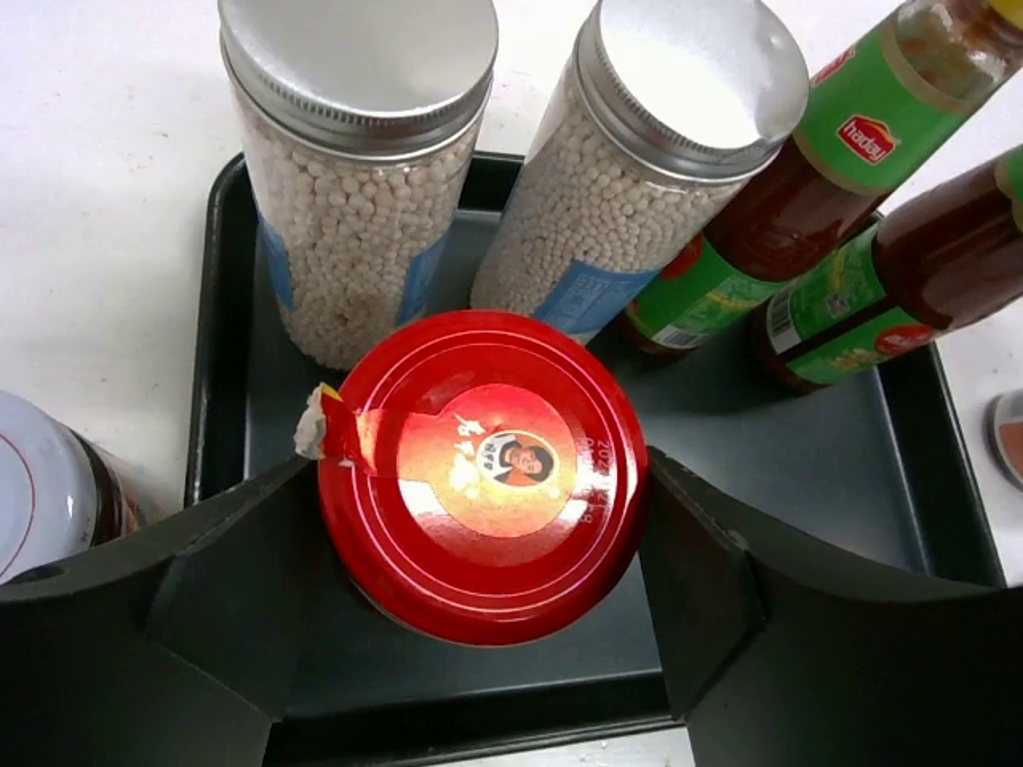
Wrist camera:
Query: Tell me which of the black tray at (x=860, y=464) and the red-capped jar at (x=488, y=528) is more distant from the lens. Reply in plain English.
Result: Of the black tray at (x=860, y=464) and the red-capped jar at (x=488, y=528), the one with the larger depth is the black tray.
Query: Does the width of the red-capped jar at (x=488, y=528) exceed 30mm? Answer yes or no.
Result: yes
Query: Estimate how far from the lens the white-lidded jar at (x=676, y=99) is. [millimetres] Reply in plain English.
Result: The camera is separated from the white-lidded jar at (x=676, y=99) by 142mm.
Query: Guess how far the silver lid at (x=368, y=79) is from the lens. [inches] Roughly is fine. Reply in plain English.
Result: Measured from the camera, the silver lid at (x=368, y=79) is 5in away.
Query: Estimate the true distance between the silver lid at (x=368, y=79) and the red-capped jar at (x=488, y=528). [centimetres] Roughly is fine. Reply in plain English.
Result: The silver lid at (x=368, y=79) and the red-capped jar at (x=488, y=528) sit about 9cm from each other.
